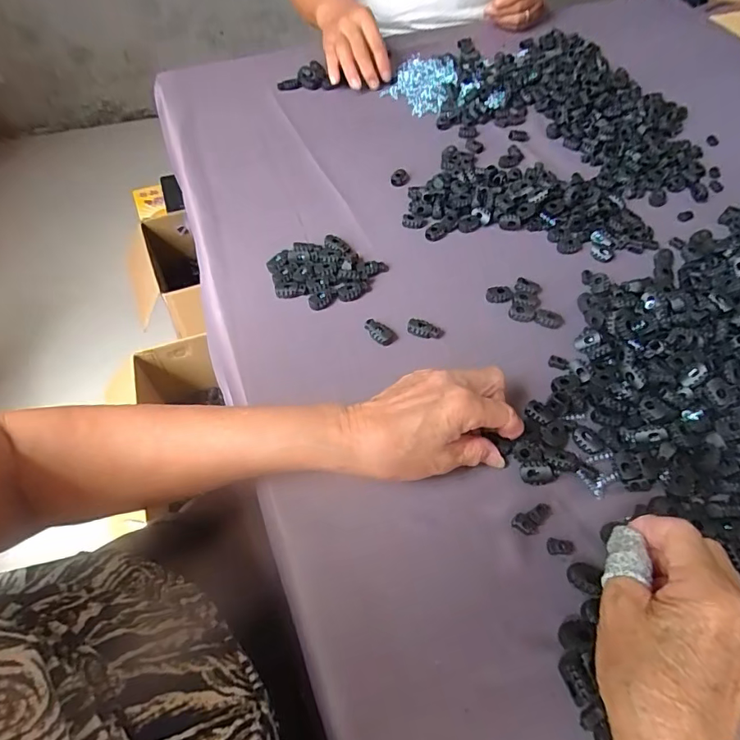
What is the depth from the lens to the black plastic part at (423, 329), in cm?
42.0
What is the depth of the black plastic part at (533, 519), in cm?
33.0
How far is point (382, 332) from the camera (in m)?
0.412
